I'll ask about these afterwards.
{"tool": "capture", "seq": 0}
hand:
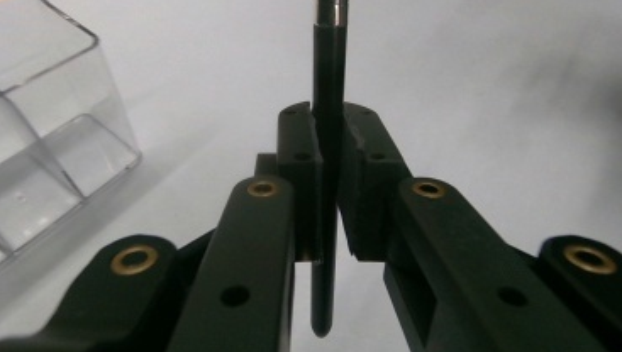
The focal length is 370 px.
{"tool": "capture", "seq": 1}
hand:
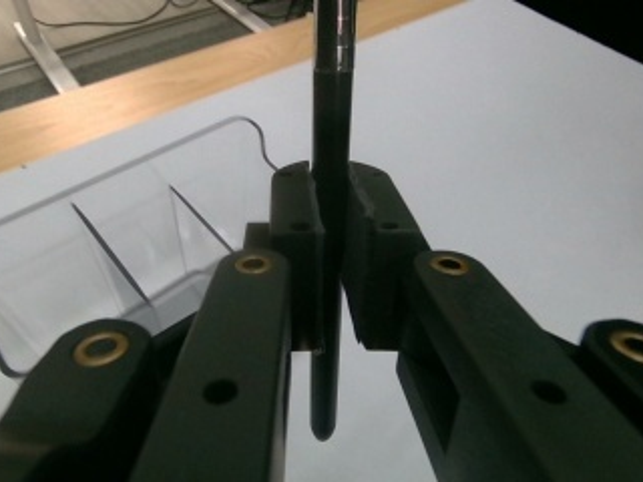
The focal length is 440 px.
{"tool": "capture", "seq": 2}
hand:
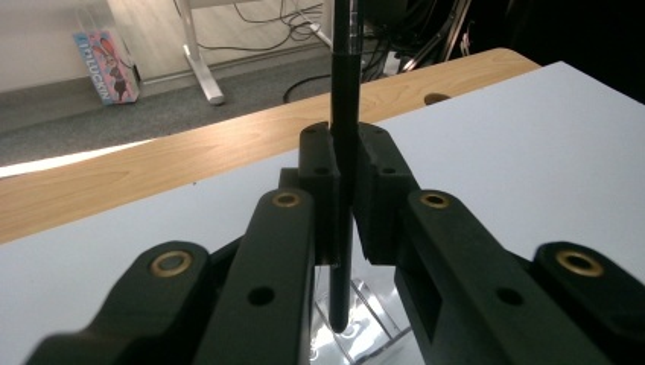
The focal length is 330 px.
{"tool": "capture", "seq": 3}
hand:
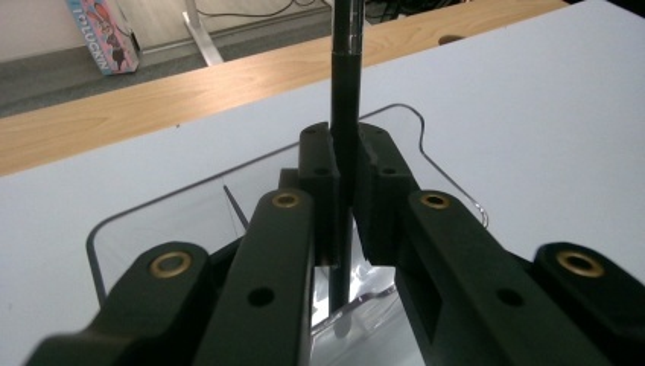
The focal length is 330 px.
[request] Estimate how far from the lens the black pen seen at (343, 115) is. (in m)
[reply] about 0.102 m
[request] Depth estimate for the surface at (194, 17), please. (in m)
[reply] about 1.499 m
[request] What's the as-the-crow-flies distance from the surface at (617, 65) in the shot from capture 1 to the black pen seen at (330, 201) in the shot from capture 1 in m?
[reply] about 0.554 m
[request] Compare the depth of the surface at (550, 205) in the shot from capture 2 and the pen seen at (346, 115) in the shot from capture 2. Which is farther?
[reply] the surface at (550, 205) in the shot from capture 2
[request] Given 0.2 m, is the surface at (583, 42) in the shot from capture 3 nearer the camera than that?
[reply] no
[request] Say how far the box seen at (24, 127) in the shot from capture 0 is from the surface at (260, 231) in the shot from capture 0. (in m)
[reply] about 0.138 m
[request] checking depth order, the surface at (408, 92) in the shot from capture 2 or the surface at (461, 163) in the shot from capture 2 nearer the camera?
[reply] the surface at (461, 163) in the shot from capture 2
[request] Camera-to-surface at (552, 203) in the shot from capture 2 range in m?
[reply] about 0.332 m
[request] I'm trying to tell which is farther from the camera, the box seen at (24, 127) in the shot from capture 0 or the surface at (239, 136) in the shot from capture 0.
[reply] the surface at (239, 136) in the shot from capture 0
